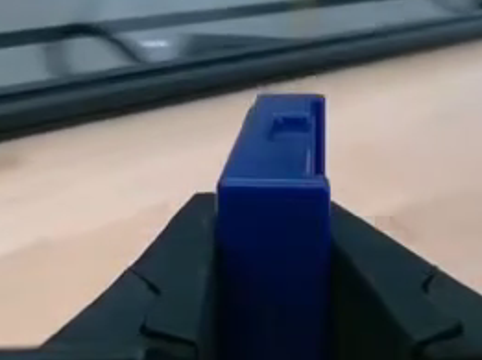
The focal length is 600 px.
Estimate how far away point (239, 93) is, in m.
0.383
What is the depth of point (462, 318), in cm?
6.3
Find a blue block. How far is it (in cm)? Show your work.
Pixel: (274, 185)
Edges: (218, 248), (329, 248)
Apparent span = 329 - 218 = 111 px
Actual span ≈ 1.5 cm
Depth = focal length * actual span / apparent span = 600 * 1.5 / 111 = 8.1 cm
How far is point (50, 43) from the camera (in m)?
1.754
